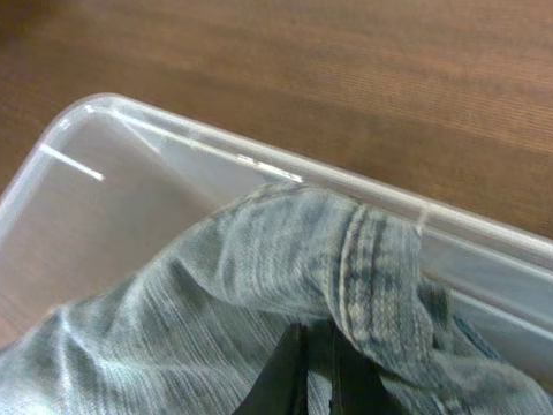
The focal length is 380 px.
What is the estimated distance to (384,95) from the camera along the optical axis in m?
0.264

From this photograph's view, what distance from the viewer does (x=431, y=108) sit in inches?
9.65

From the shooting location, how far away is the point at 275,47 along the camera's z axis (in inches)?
12.70

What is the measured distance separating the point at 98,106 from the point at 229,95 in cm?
18.4

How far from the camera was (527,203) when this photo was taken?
0.661ft

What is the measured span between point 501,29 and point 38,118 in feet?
1.479

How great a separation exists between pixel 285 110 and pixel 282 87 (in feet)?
0.076

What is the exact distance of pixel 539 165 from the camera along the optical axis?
20.6 centimetres

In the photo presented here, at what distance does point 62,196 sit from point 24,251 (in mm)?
230

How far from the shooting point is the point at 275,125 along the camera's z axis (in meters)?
0.292

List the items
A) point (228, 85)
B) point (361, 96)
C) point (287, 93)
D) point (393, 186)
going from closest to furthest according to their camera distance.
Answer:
point (393, 186) → point (361, 96) → point (287, 93) → point (228, 85)

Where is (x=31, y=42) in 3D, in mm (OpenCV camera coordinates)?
(-307, -209, 493)

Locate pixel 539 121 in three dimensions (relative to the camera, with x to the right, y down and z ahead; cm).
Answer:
(16.1, -5.2, 21.4)

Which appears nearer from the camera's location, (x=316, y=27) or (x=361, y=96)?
(x=361, y=96)

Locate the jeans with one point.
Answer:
[372,271]

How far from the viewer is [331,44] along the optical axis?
30.0 centimetres

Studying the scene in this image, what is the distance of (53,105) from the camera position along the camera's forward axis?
16.62 inches

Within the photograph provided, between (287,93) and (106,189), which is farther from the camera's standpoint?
(287,93)
